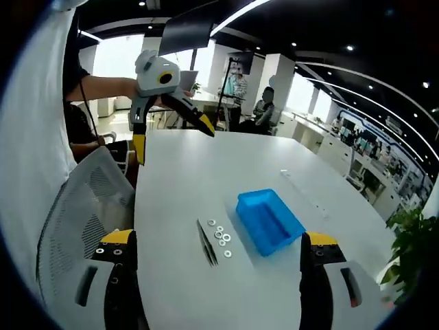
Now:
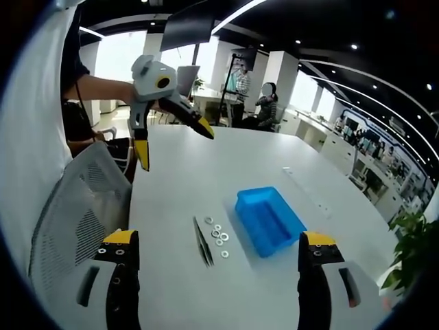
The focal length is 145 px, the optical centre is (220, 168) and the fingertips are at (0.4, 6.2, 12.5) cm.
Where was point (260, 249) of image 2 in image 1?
[262, 248]
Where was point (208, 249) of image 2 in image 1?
[212, 249]
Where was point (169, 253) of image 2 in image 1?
[173, 254]
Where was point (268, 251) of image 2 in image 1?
[269, 251]
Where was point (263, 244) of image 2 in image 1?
[264, 244]
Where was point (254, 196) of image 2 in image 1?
[254, 199]
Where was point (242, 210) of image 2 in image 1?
[243, 212]
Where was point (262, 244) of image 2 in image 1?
[263, 244]
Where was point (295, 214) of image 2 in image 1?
[293, 215]
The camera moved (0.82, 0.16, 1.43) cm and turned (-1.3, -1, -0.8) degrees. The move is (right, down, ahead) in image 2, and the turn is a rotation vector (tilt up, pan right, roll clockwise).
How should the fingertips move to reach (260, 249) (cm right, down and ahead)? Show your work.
Match in image 1: (262, 248)
Lens distortion: too large to triangulate
Depth ≈ 26.0 cm
Right of the camera ≈ 8.5 cm
Down from the camera ≈ 16.8 cm
Offset = (right, down, depth) - fingertips = (8.5, 16.8, 26.0) - (0.4, 6.2, 12.5) = (8.1, 10.6, 13.5) cm
Between the fingers? no
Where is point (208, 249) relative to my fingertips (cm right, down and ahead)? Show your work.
Match in image 1: (212, 249)
Lens distortion: too large to triangulate
Depth ≈ 25.8 cm
Right of the camera ≈ -2.3 cm
Down from the camera ≈ 16.2 cm
Offset = (right, down, depth) - fingertips = (-2.3, 16.2, 25.8) - (0.4, 6.2, 12.5) = (-2.7, 10.0, 13.3) cm
Between the fingers? no
